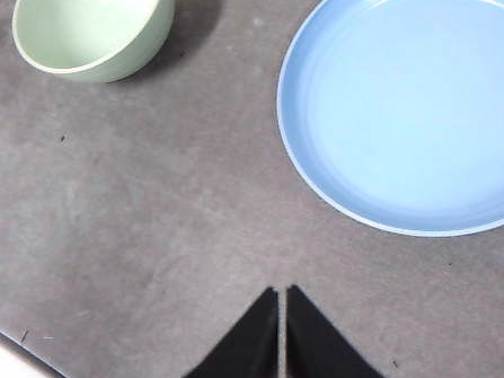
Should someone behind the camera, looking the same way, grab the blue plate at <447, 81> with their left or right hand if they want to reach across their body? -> Left
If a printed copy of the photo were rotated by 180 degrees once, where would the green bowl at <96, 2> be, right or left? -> Right
